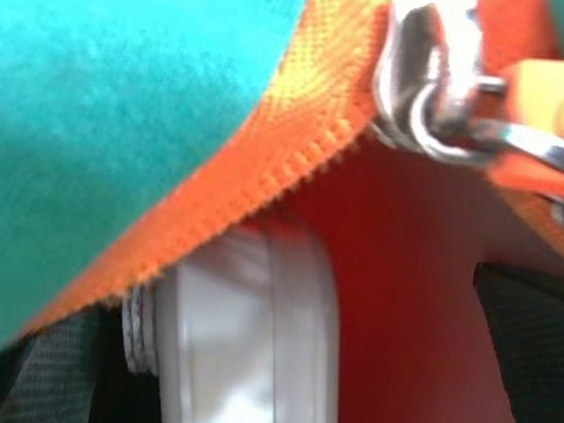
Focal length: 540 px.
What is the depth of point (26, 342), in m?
0.065
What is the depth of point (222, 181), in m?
0.061
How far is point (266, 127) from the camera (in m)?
0.060
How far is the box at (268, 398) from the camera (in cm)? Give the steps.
Real size ≈ 2.5 cm
Edge pixels: (159, 398), (336, 398)
Size in pixels = 336 − 159 = 177 px
Depth = focal length × real size ÷ size in pixels = 540 × 2.5 ÷ 177 = 7.6 cm
